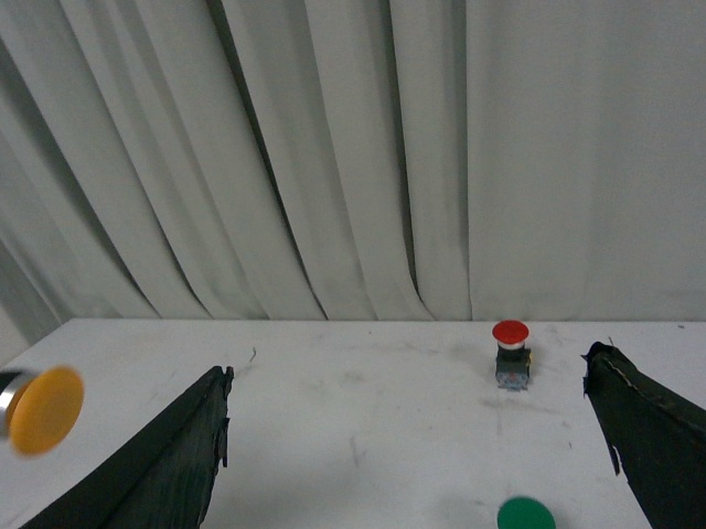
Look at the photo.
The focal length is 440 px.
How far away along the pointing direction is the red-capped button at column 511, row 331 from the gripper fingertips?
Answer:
303mm from the fingertips.
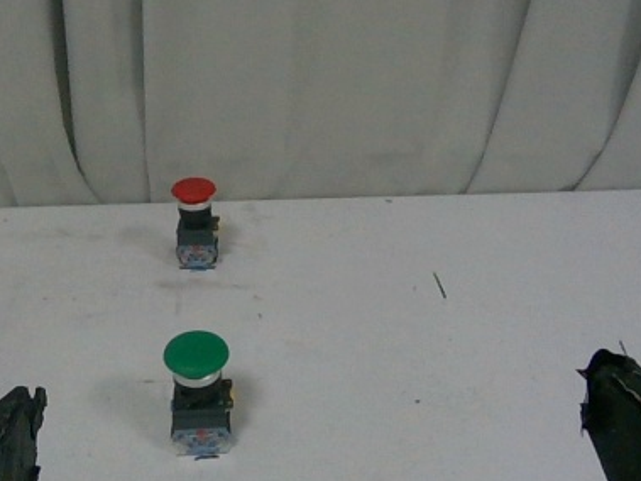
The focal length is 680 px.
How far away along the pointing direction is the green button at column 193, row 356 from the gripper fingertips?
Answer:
225mm from the fingertips.
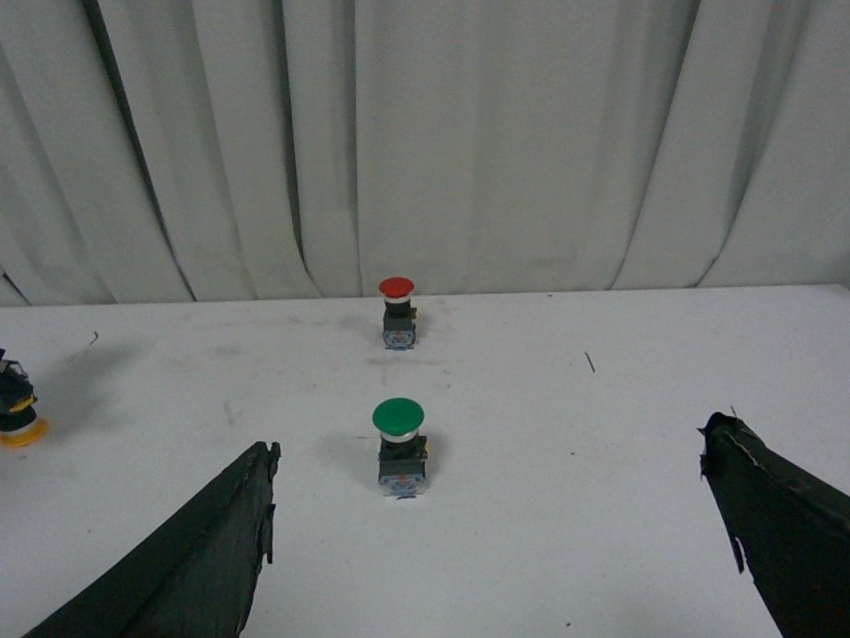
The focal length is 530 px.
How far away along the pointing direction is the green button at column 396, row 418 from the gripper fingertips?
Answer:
225mm from the fingertips.
